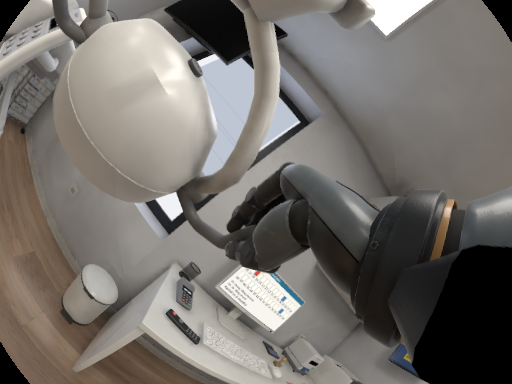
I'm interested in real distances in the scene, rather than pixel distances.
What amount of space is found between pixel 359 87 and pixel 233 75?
1074mm

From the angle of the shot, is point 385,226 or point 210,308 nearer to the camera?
point 385,226

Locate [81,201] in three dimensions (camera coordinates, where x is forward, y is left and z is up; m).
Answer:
(0.780, 1.157, -0.063)

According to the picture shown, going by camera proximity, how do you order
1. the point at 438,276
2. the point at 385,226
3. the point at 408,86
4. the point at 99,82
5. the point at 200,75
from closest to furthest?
the point at 438,276 < the point at 385,226 < the point at 99,82 < the point at 200,75 < the point at 408,86

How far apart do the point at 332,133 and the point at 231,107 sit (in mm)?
846

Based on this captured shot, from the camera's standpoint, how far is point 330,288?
3.904ft

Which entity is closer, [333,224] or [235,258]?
[333,224]

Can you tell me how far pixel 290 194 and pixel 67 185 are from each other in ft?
4.867

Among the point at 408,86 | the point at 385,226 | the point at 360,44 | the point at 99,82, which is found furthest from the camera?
the point at 360,44

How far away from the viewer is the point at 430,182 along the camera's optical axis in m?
0.942

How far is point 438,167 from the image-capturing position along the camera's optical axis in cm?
81.7

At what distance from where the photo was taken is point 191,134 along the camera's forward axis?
0.141m

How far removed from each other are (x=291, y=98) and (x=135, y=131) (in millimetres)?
1608

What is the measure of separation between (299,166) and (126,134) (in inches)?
5.09

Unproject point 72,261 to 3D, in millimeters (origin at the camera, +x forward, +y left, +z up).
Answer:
(701, 1284, -486)

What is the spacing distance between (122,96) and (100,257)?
4.109 ft

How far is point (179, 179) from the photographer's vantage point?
0.168 metres

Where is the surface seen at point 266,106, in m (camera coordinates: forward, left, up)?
(0.139, -0.009, 0.072)

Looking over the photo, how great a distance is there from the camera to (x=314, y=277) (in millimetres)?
1157

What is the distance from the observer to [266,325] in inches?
33.42

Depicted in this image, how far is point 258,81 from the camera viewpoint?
0.129 m

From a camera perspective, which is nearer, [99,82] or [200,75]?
[99,82]

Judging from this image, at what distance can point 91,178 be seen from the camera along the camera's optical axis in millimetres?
122
